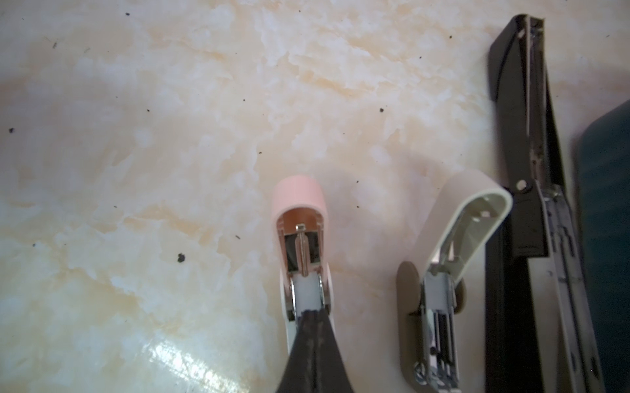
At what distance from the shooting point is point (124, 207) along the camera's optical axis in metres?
0.14

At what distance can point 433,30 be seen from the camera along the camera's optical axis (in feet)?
0.67

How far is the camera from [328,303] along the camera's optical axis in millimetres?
118

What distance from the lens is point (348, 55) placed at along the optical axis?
0.626 feet

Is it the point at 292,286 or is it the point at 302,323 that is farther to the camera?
the point at 292,286

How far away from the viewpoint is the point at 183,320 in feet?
0.42

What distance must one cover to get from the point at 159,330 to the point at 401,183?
0.18 m

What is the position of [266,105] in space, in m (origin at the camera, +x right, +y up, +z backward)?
(-0.037, 0.067, -0.173)

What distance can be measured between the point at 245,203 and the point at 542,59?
0.24 metres

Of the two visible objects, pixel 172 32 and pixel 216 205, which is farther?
pixel 172 32

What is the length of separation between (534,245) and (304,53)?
0.20 meters

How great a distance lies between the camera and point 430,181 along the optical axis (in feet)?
0.53

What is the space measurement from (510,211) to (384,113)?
0.347 feet

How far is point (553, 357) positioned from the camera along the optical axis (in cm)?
10.9

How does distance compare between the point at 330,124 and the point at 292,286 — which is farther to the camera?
the point at 330,124

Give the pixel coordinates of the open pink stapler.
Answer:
(298, 196)

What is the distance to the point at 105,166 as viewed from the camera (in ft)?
0.50

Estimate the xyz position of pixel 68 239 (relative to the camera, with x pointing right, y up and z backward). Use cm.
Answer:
(-15.4, -2.5, -13.8)
